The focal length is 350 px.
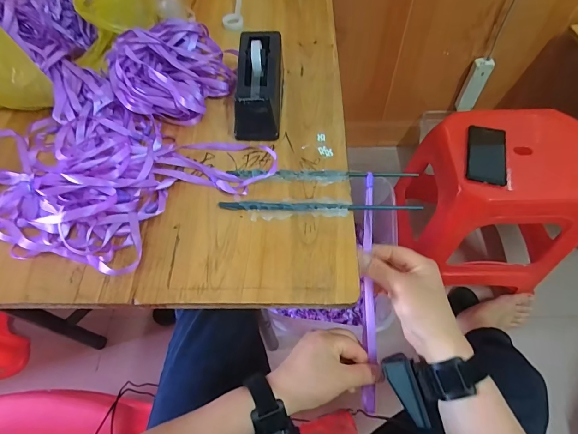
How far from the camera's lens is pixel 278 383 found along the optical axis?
374 mm

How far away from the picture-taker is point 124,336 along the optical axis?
1.07m

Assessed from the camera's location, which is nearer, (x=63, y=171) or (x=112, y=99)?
(x=63, y=171)

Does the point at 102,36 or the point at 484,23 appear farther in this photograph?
the point at 484,23

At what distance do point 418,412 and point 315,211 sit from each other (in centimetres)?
23.5

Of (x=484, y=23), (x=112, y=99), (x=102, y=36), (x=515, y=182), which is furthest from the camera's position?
(x=484, y=23)

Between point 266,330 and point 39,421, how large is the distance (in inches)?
18.63

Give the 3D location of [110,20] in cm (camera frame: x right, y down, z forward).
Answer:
(-28.0, -30.8, 54.5)

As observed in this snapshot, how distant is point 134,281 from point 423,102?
1167 mm

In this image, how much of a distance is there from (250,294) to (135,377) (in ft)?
2.99

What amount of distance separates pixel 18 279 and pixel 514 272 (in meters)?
1.06

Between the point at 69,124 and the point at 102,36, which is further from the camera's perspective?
the point at 102,36

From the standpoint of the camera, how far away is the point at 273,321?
0.99 meters

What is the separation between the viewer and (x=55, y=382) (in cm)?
108.2

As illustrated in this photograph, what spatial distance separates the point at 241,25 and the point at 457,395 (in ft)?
2.06

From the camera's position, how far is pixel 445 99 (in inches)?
47.24

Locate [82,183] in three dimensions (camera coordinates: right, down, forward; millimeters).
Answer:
(-244, -39, 411)

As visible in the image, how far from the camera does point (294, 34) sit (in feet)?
1.96

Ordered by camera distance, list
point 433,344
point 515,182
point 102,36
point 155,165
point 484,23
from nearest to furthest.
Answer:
point 433,344 → point 155,165 → point 102,36 → point 515,182 → point 484,23

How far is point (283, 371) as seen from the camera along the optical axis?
382 mm

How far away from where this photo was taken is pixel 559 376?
3.396 ft

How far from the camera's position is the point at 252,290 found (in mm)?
363

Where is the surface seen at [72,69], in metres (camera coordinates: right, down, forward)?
(-0.311, -0.212, 0.499)
